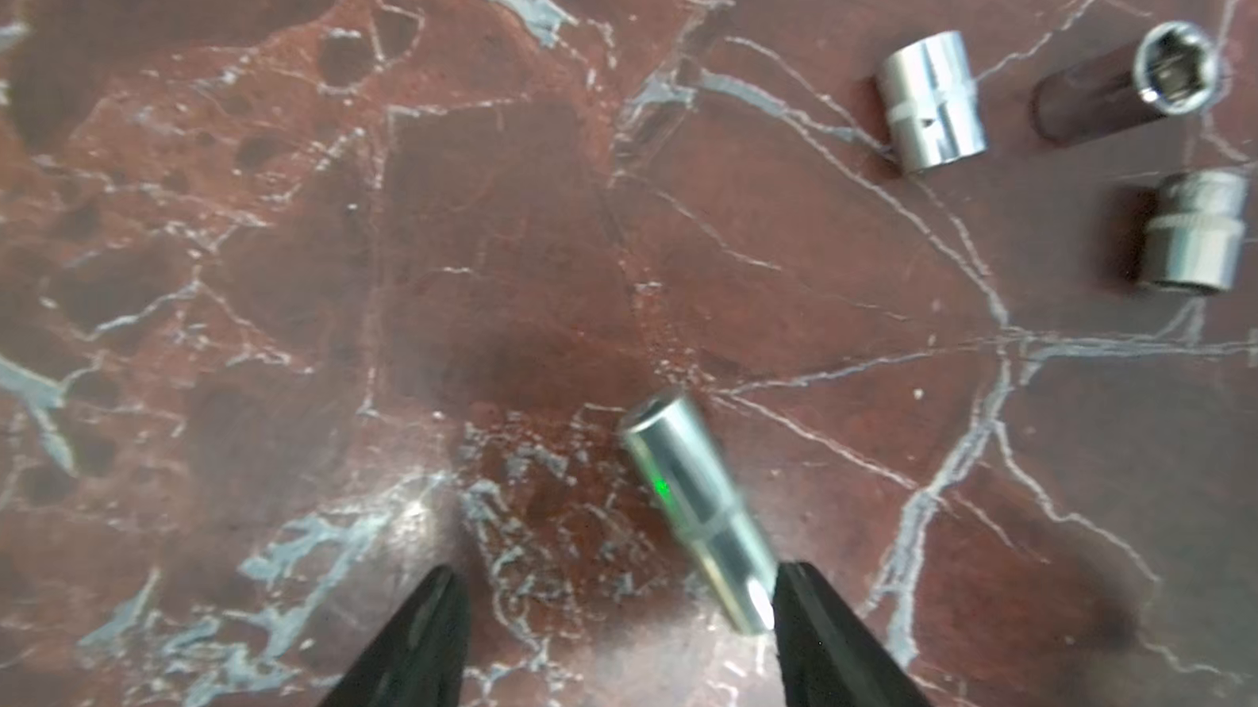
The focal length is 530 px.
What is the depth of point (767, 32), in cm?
11.2
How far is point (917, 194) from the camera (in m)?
0.111
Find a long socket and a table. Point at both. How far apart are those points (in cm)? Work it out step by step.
Long socket: at (696, 510), depth ~ 10.1 cm
Table: at (188, 238), depth ~ 10.6 cm
Gap in the image plane ~ 11.1 cm
Depth gap = 10.6 - 10.1 = 0.5 cm
Total distance = sqrt(gap in the image plane**2 + depth gap**2) = sqrt(11.1**2 + 0.5**2) = 11.1 cm
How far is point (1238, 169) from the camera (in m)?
0.114
